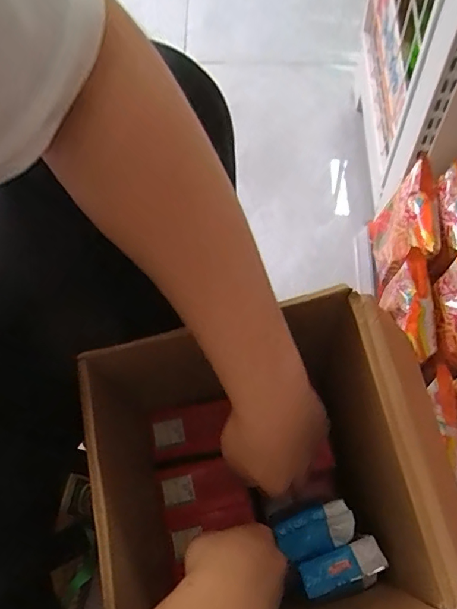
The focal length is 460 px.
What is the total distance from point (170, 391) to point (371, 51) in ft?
2.224

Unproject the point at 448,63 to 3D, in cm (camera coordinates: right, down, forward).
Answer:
(24.6, -25.6, 54.7)

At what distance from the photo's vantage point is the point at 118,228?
13.84 inches

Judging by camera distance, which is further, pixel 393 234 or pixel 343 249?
pixel 343 249

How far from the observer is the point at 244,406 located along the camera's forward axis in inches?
12.99

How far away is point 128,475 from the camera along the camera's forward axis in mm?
521

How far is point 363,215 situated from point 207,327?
63.8 cm

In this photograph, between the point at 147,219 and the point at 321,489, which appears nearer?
the point at 147,219

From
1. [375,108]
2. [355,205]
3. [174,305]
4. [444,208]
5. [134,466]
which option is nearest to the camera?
[174,305]

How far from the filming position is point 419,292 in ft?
1.725

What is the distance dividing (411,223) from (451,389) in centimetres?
21.7

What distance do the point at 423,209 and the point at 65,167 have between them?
41.6cm

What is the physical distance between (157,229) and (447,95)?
39.8 cm

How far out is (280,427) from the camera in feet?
1.086

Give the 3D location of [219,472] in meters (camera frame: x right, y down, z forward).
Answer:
(-0.010, 0.204, 0.529)

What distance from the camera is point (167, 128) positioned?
33.2 cm

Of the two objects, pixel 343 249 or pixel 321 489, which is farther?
pixel 343 249

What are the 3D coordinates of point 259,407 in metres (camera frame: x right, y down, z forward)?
(0.024, 0.076, 0.327)

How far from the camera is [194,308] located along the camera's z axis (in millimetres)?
339

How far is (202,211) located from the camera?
13.25 inches

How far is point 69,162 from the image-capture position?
349mm

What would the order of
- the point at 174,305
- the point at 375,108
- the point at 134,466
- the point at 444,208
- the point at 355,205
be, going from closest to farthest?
the point at 174,305 → the point at 134,466 → the point at 444,208 → the point at 375,108 → the point at 355,205

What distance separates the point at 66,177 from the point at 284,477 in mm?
266
